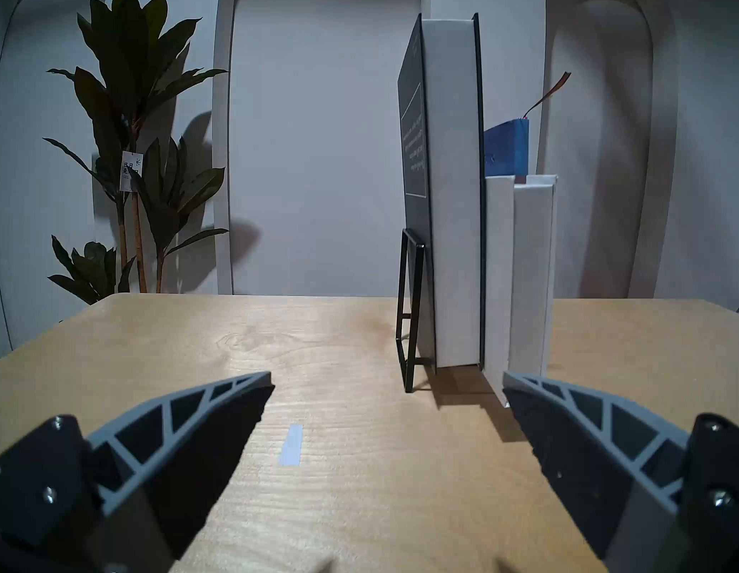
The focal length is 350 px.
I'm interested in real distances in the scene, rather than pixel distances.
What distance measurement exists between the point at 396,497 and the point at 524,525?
78 mm

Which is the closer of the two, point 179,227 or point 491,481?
point 491,481

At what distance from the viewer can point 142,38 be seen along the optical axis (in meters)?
0.864

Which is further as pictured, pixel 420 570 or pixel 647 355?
pixel 647 355

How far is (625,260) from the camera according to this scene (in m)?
1.728

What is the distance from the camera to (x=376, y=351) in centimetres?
40.3

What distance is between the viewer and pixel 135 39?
85.4cm

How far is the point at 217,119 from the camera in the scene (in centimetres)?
127.0

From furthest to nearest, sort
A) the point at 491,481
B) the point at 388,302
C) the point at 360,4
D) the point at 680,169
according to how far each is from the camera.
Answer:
the point at 680,169 → the point at 360,4 → the point at 388,302 → the point at 491,481

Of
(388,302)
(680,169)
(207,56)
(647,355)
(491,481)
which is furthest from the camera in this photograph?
(680,169)

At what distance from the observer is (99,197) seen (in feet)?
4.112

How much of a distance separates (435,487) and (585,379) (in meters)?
0.230

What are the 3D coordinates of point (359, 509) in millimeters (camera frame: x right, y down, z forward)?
(-7, 134, 199)

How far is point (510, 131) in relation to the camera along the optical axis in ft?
0.861

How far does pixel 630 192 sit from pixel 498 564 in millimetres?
2079

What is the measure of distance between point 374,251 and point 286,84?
0.801 meters

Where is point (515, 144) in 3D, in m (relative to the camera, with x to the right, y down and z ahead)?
(0.115, -0.113, 0.260)

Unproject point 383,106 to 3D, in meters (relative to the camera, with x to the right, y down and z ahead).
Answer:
(0.052, -0.769, 1.433)

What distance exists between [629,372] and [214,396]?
435 millimetres

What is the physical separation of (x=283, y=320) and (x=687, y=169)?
2056mm

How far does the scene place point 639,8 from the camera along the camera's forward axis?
1.370m

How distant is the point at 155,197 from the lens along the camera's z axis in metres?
1.138

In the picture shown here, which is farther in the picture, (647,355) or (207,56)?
(207,56)
